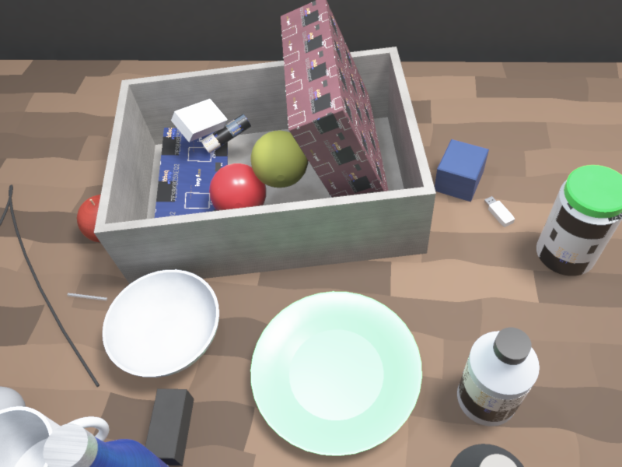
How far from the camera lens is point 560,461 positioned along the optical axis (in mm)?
557

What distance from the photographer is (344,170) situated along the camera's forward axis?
61.4cm

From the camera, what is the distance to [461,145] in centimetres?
74.7

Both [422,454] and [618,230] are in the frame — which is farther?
[618,230]

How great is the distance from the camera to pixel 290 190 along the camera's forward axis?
78.6 centimetres

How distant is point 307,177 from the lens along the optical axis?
0.798 meters

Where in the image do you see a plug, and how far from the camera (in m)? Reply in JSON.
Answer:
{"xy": [499, 212], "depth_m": 0.725}

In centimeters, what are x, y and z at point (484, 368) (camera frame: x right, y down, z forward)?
(15.8, 12.2, 50.9)

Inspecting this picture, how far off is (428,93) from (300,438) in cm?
56.4

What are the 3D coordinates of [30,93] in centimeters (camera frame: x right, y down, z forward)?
(-48.4, -24.2, 96.7)

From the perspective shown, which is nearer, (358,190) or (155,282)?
(358,190)

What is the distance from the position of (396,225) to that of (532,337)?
199 mm

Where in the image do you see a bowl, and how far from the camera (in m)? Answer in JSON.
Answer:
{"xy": [161, 324], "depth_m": 0.680}

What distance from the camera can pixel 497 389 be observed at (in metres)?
0.505

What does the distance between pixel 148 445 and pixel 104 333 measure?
0.460ft

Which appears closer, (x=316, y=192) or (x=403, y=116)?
(x=403, y=116)

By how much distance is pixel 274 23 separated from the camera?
939mm

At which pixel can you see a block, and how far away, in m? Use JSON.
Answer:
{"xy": [460, 170], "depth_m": 0.723}

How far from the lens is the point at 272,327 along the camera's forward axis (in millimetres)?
646

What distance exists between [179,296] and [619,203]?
50.3 cm
